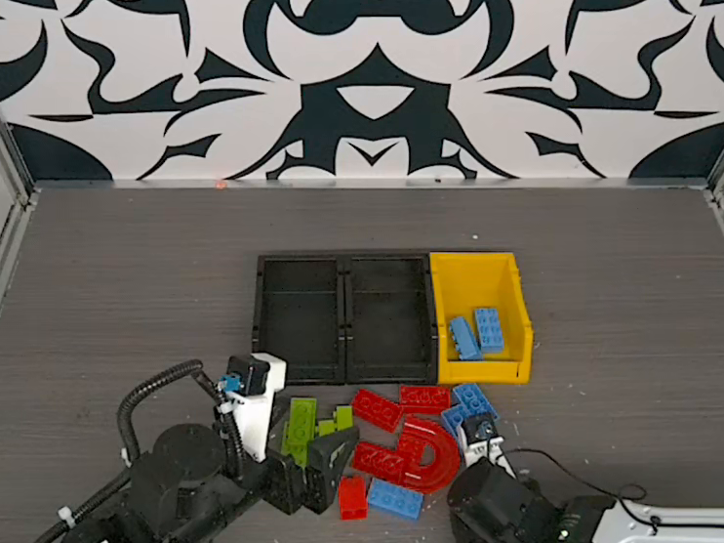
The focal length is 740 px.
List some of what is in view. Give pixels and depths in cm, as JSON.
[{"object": "red lego brick", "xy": [369, 406], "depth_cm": 95.7}]
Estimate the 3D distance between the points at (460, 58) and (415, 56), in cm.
6.9
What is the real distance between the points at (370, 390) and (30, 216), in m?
0.66
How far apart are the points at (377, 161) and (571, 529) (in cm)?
74.3
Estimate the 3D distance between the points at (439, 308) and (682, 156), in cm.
56.5
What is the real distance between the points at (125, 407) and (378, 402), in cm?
48.8
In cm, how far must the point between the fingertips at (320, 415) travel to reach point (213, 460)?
19.9
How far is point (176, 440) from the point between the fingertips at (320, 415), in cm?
20.6
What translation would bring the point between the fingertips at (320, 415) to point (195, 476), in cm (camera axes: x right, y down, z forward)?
-9.0, 0.6, -19.5
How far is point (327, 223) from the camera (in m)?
1.24
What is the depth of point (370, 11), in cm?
105.1
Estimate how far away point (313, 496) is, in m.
0.68
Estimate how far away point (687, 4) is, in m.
1.05
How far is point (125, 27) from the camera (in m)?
1.06
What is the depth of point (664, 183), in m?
1.28
